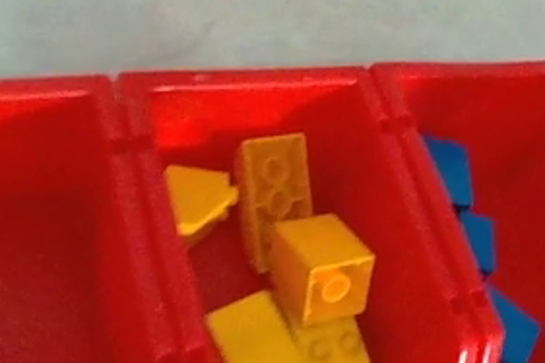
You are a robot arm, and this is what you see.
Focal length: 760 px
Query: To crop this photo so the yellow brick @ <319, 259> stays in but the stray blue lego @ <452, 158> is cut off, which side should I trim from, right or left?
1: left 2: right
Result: 2
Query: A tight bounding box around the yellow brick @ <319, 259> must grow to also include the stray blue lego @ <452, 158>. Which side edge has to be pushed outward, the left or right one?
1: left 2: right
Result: 2
